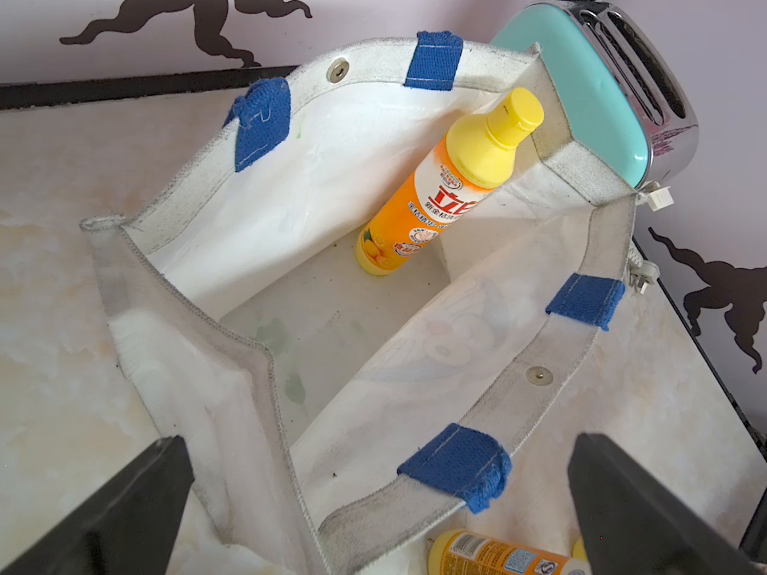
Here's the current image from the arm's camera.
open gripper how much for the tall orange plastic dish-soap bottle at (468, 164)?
5.0cm.
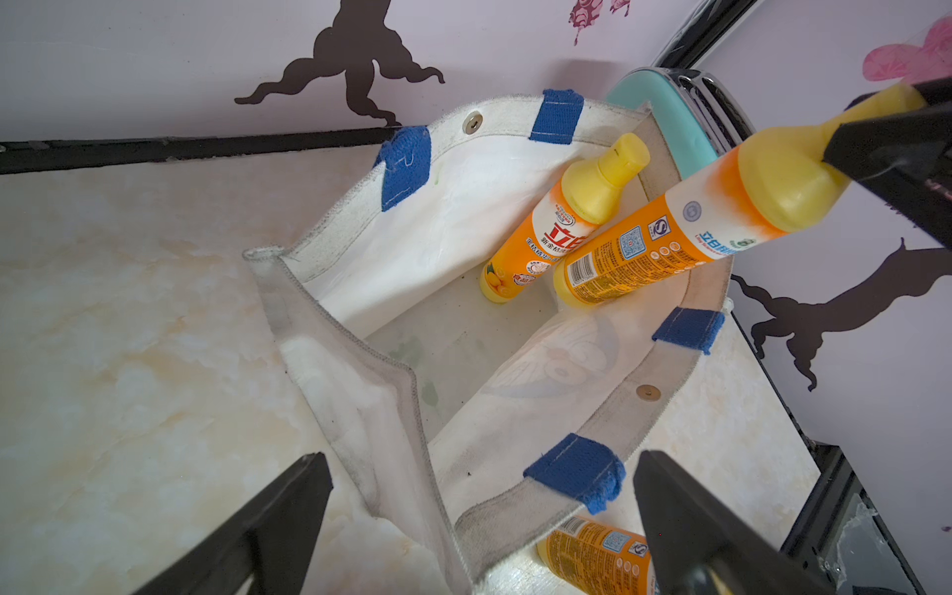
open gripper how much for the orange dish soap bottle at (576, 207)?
5.0cm.
